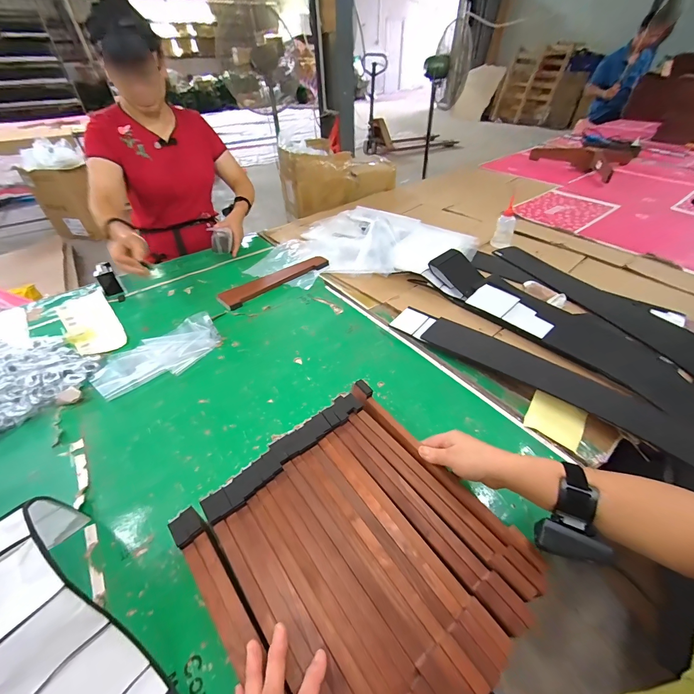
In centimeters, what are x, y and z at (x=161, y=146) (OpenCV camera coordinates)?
(-61.2, -66.0, 104.6)

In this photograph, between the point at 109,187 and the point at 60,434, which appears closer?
the point at 60,434

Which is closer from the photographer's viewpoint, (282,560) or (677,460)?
(282,560)

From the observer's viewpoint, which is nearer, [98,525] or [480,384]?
[98,525]

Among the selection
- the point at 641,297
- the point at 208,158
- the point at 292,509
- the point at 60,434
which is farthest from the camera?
the point at 208,158

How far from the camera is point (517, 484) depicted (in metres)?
0.393

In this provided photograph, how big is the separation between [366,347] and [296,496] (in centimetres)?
38.6

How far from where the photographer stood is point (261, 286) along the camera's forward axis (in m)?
0.937

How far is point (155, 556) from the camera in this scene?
436mm

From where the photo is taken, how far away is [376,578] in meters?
0.374

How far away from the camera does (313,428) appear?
0.490 m

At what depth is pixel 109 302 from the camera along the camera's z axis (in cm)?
90.0

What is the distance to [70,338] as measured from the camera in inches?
30.74

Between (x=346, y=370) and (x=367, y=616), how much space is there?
0.423 meters

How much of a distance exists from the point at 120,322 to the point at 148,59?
733 millimetres

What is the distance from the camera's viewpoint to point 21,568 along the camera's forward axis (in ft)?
1.059

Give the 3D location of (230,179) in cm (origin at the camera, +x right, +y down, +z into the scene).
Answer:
(-45.3, -65.3, 123.9)

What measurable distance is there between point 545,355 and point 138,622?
78.8 centimetres

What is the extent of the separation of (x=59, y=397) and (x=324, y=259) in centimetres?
74.9

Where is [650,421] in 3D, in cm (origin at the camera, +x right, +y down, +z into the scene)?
(50.8, 12.5, 53.1)

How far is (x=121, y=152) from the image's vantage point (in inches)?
38.43

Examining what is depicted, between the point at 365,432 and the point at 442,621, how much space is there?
23.9cm

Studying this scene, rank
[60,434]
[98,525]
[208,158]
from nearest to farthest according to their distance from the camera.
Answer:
[98,525] → [60,434] → [208,158]
